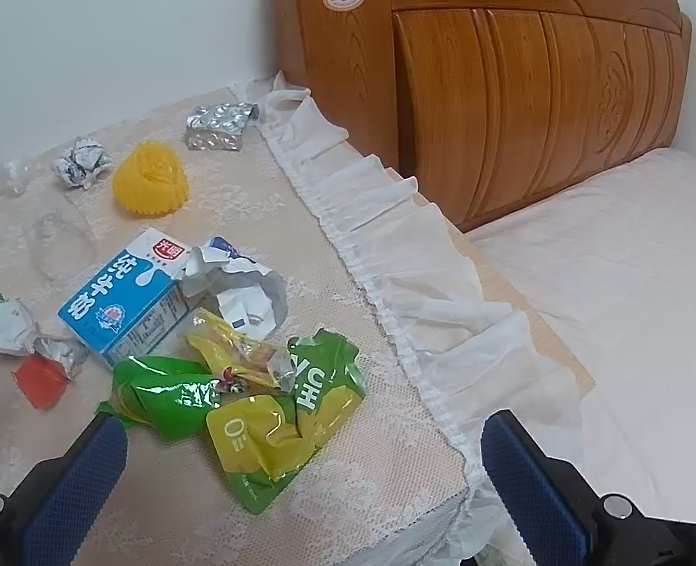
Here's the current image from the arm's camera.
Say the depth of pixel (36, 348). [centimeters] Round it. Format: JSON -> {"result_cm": 24}
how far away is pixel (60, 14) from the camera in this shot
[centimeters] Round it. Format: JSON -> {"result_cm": 36}
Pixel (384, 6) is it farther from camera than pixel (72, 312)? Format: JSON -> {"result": true}
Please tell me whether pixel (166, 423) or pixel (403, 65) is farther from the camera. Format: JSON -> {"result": "pixel (403, 65)"}
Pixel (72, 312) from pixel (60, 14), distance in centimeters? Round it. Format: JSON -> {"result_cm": 40}
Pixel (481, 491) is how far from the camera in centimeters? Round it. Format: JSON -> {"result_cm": 24}
